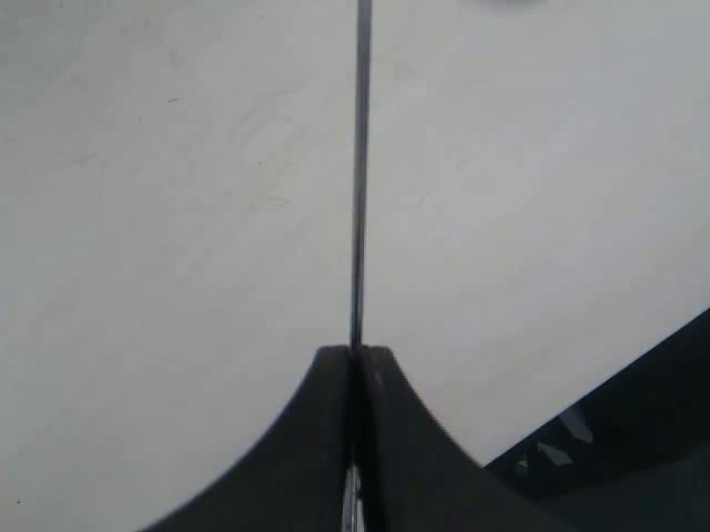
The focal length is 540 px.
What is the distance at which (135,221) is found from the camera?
0.828ft

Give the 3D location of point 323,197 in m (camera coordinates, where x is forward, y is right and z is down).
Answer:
(0.252, -0.014, -0.020)

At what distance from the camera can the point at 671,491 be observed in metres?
0.327

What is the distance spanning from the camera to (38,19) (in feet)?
0.732

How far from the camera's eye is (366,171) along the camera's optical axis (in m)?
0.248

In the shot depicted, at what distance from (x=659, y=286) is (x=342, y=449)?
247 millimetres

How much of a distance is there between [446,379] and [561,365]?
0.060 metres

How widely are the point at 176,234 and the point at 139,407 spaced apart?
99 millimetres

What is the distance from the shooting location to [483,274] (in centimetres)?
26.7

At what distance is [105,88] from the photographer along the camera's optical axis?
23.3 cm

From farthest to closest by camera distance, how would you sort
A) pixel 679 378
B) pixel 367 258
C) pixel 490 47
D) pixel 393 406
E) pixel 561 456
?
pixel 561 456 → pixel 679 378 → pixel 367 258 → pixel 490 47 → pixel 393 406

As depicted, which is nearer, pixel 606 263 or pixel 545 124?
pixel 545 124

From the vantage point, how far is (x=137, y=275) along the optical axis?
0.857ft

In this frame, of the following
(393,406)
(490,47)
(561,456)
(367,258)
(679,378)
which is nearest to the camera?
(393,406)

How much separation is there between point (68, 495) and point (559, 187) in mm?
305

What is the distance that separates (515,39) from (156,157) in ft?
0.535

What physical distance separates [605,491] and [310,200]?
25.2 cm

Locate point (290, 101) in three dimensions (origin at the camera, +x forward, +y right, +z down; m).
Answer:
(0.237, -0.027, -0.061)

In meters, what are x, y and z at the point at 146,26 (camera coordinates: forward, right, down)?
(0.225, -0.084, -0.088)

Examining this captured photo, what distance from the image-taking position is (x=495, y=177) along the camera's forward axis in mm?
251

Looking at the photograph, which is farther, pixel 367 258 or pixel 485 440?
pixel 485 440

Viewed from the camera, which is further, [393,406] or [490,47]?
[490,47]

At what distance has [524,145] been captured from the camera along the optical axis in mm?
247
